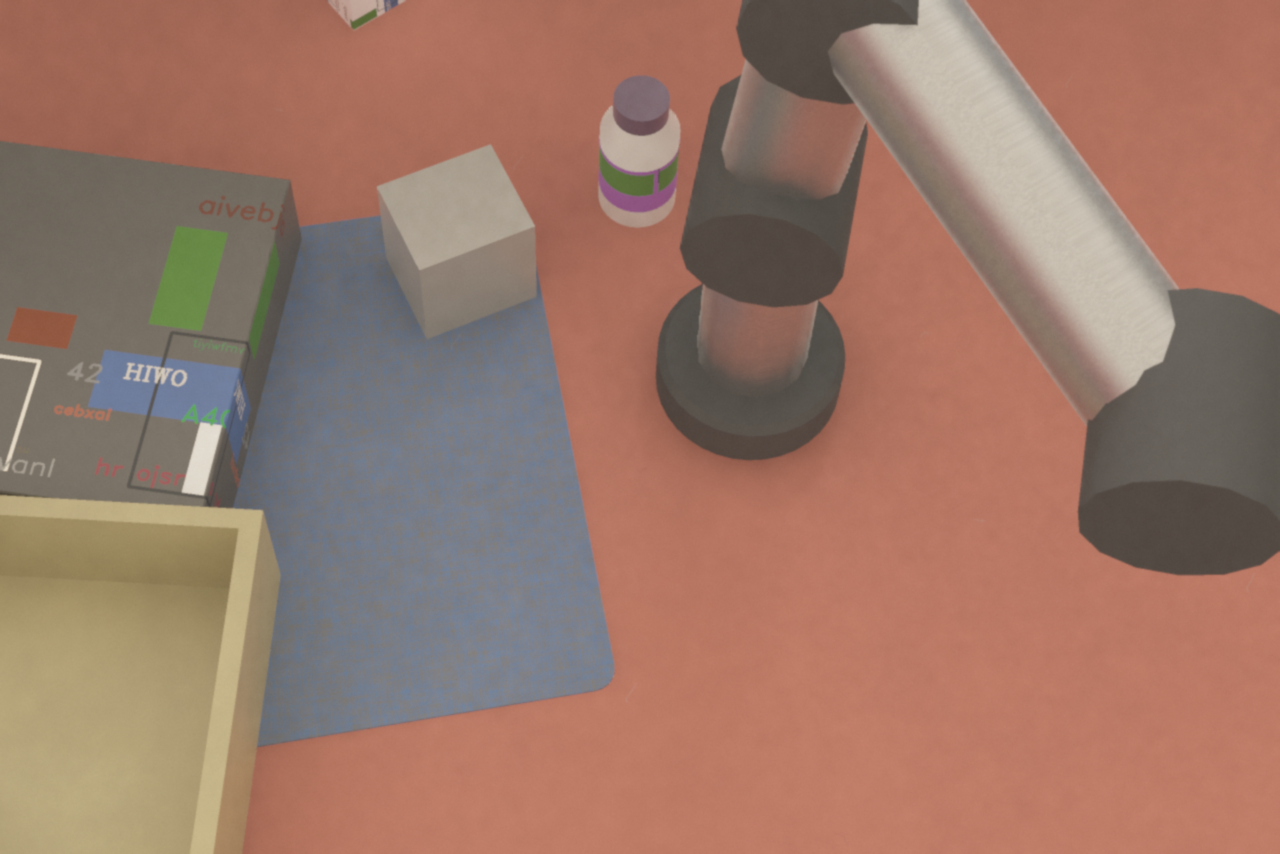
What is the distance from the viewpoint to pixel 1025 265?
83.2cm

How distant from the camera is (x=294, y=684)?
1.102 metres

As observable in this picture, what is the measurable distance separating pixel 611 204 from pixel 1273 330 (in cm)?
48.5

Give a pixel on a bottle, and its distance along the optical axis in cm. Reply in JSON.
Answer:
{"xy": [638, 153], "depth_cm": 118.0}

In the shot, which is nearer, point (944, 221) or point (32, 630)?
point (944, 221)

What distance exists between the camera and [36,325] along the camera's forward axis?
1127mm

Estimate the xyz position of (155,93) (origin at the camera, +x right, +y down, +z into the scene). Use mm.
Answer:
(-278, -192, 1272)

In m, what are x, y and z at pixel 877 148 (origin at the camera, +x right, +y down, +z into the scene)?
(0.136, -0.159, 1.268)

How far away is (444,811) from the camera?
3.525 ft

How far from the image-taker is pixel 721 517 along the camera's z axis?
1.154 metres

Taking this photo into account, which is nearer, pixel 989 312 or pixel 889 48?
pixel 889 48

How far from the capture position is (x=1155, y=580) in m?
1.144

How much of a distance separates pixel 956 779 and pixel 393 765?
0.277 m

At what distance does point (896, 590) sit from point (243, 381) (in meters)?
0.351

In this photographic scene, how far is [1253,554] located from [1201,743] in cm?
30.5

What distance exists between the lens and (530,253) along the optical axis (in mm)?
1172

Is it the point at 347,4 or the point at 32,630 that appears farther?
the point at 347,4

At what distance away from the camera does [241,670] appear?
3.377 ft
